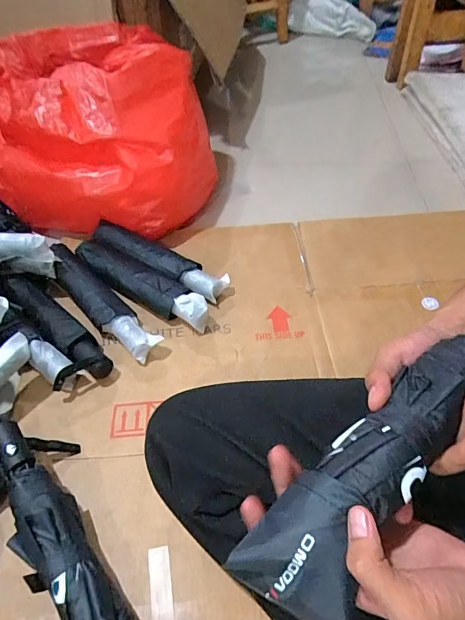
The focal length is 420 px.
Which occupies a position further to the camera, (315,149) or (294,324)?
(315,149)

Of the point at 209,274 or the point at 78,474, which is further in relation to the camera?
the point at 209,274

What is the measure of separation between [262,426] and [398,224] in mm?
582

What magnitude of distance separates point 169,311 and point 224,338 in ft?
0.328

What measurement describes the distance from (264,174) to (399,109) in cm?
46.1

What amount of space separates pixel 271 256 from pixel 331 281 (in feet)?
0.394

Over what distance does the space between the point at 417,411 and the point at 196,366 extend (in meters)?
0.388

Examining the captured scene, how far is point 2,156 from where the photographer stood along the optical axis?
776mm

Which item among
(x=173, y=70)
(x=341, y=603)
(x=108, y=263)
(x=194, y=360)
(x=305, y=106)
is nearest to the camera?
(x=341, y=603)

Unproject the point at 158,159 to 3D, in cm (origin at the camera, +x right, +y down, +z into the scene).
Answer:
(-12.8, -26.0, 72.8)

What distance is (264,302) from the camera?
0.708m

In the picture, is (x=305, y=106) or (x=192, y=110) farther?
(x=305, y=106)

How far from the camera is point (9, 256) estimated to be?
67.4 centimetres

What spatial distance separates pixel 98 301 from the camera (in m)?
0.661

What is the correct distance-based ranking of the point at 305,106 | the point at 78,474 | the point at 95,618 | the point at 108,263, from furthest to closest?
1. the point at 305,106
2. the point at 108,263
3. the point at 78,474
4. the point at 95,618

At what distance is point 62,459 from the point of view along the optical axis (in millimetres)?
545

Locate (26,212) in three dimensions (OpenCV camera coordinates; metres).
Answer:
(-0.412, -0.196, 0.845)

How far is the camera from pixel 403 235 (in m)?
0.806

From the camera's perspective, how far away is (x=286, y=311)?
69.6cm

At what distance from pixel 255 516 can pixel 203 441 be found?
0.116 meters

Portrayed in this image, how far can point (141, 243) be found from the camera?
0.754 meters

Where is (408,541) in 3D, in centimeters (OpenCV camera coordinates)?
(12.2, 16.1, 29.2)

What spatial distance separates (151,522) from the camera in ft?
1.617
